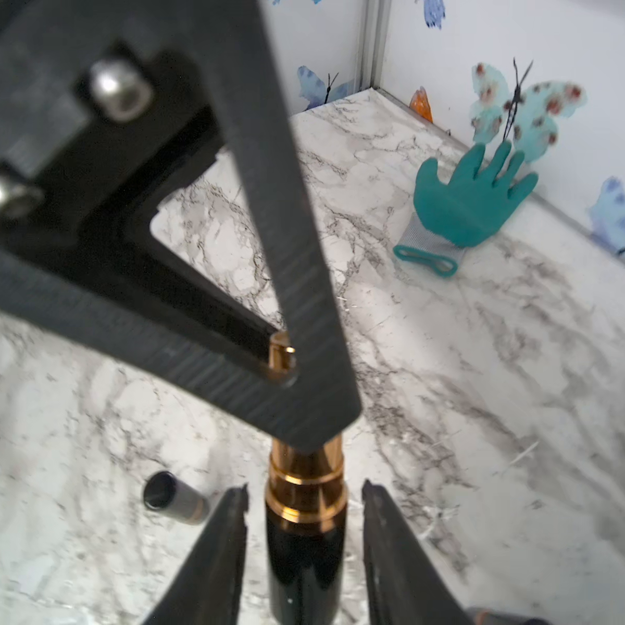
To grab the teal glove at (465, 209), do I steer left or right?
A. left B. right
B
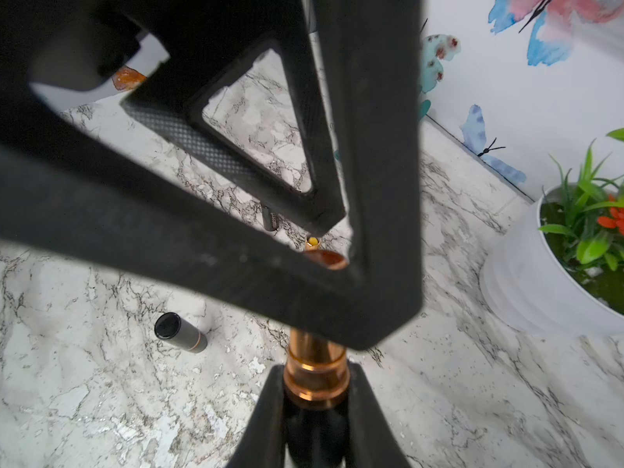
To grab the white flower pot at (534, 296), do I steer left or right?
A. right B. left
A
